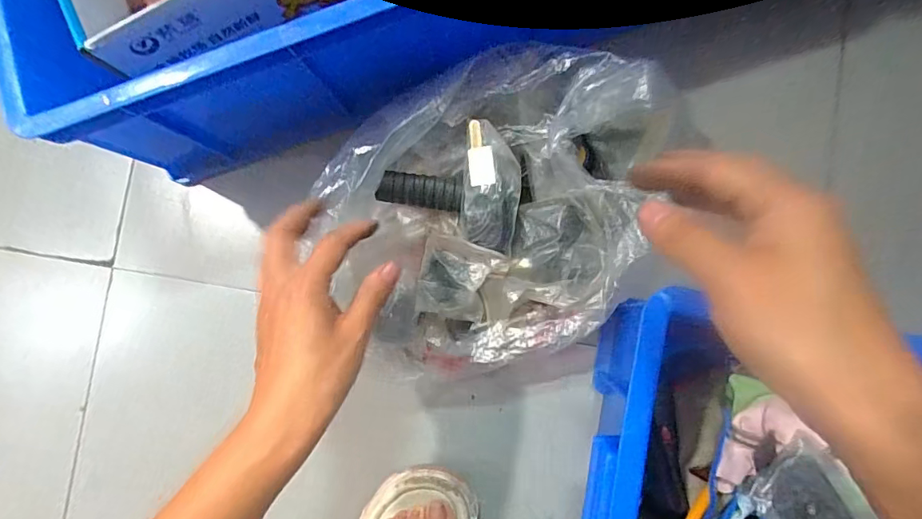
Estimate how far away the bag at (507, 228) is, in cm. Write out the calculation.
Endpoints: (301, 247), (649, 247)
Actual size ≈ 25.6 cm
Size in the image = 649 - 301 = 348 px
Focal length ≈ 490 px
Depth = focal length * actual size / size in the image = 490 * 25.6 / 348 = 36.0 cm
